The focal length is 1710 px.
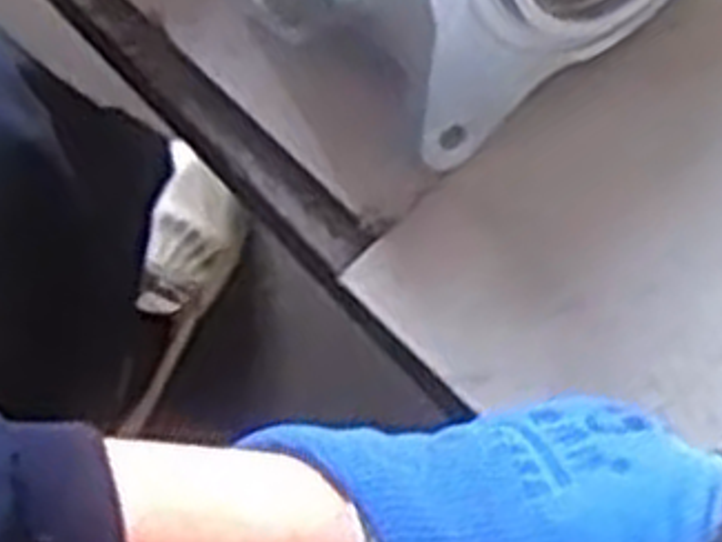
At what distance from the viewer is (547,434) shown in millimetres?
443

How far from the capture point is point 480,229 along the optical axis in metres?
0.542

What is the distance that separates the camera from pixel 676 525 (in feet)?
1.382

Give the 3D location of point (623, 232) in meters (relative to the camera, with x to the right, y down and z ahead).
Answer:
(0.083, -0.012, 0.542)

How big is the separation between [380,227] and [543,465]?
0.439 ft

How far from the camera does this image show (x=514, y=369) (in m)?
0.523

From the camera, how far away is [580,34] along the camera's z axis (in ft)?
1.745

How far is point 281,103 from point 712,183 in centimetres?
14.2

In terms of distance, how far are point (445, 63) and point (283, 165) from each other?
0.240 ft

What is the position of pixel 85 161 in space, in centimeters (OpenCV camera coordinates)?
(-12.8, -5.1, 79.4)

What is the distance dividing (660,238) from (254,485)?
18.8 cm

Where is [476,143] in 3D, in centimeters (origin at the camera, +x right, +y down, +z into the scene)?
(3.7, -4.1, 54.6)

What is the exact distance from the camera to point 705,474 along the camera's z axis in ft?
1.428

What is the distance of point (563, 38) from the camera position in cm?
53.3

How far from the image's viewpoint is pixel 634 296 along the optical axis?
53.3 cm

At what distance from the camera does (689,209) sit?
545 millimetres
